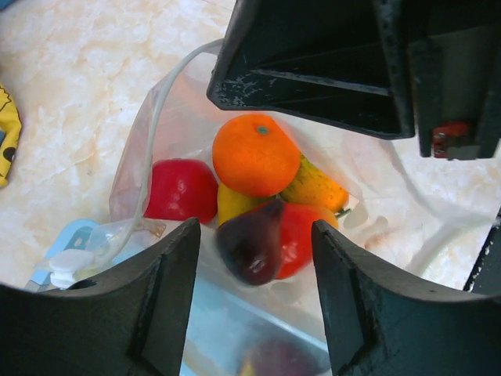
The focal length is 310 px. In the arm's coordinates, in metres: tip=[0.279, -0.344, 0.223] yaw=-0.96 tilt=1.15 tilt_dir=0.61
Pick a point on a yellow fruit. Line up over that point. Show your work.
Yellow fruit: pixel (311, 188)
Where the gripper would land: (257, 238)
Error right in the image ~ 0.046 m
Error up in the image ~ 0.051 m
Image right, in the arm's axes = (cos(yaw), sin(yaw)) = (cos(-0.96), sin(-0.96)) = (0.574, -0.819)
Image up, in the arm's axes = (-sin(yaw), cos(yaw)) = (0.819, 0.574)
Move = error right * image right + error up * image up = 0.046 * (0.574, -0.819) + 0.051 * (0.819, 0.574) = (0.068, -0.008) m
Goal = tip + move = (0.279, -0.344) + (0.068, -0.008) = (0.347, -0.352) m
Length of the move = sqrt(0.068**2 + (-0.008)**2) = 0.068 m
Lined up already (within 0.02 m)? 0.068 >= 0.02, so no
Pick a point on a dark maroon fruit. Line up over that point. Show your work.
Dark maroon fruit: pixel (247, 239)
Where the gripper would land: (257, 238)
Error right in the image ~ -0.006 m
Error up in the image ~ 0.000 m
Image right, in the arm's axes = (cos(yaw), sin(yaw)) = (cos(-0.96), sin(-0.96)) = (0.574, -0.819)
Image up, in the arm's axes = (-sin(yaw), cos(yaw)) = (0.819, 0.574)
Move = error right * image right + error up * image up = -0.006 * (0.574, -0.819) + 0.000 * (0.819, 0.574) = (-0.003, 0.005) m
Goal = tip + move = (0.279, -0.344) + (-0.003, 0.005) = (0.276, -0.339) m
Length of the move = sqrt((-0.003)**2 + 0.005**2) = 0.006 m
Lined up already (within 0.02 m)? 0.006 < 0.02, so yes
